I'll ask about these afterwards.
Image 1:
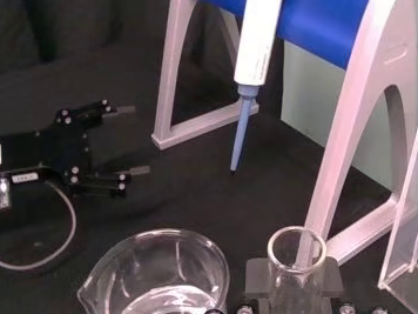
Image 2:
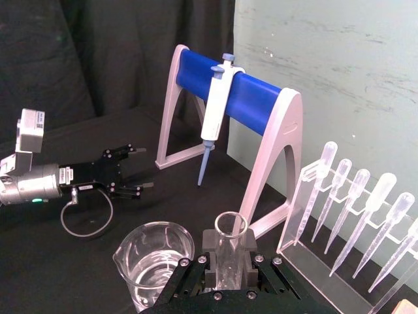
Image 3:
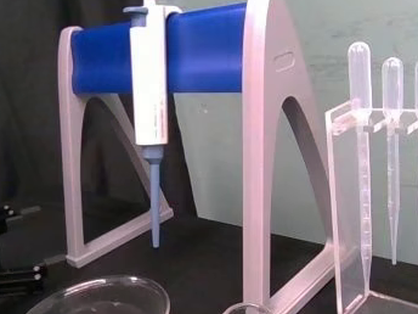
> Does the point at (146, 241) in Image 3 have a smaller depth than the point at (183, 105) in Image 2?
yep
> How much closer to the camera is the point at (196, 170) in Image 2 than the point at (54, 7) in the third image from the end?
19cm
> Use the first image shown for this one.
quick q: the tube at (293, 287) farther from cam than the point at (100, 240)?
nope
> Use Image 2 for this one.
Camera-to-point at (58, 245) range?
45cm
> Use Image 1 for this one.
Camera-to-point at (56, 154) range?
44cm
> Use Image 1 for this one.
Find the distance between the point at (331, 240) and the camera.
47cm
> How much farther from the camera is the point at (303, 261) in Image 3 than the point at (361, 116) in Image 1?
17cm
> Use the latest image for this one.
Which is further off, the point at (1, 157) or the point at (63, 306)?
the point at (1, 157)
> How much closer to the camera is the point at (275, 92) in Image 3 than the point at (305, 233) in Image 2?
11cm
